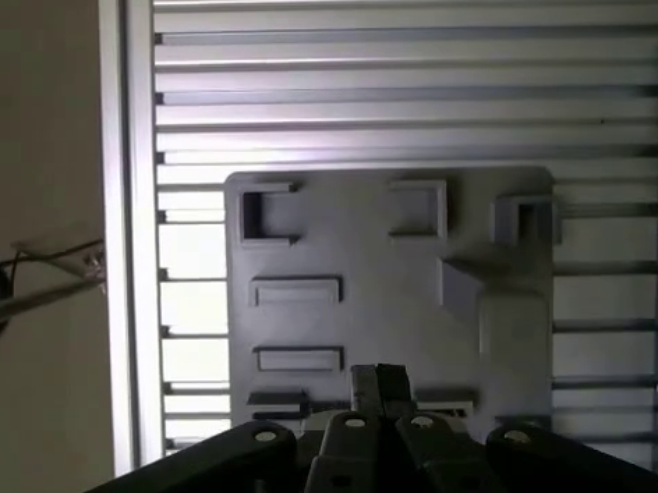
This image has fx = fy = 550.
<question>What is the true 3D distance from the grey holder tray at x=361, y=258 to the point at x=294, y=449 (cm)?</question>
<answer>25.1</answer>
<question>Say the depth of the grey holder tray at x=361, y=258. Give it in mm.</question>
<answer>363</answer>
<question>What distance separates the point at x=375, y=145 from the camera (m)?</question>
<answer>0.365</answer>
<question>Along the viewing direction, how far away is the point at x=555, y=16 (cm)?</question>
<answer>35.4</answer>
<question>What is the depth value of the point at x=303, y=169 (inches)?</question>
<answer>14.4</answer>
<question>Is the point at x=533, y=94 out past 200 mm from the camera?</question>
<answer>Yep.</answer>
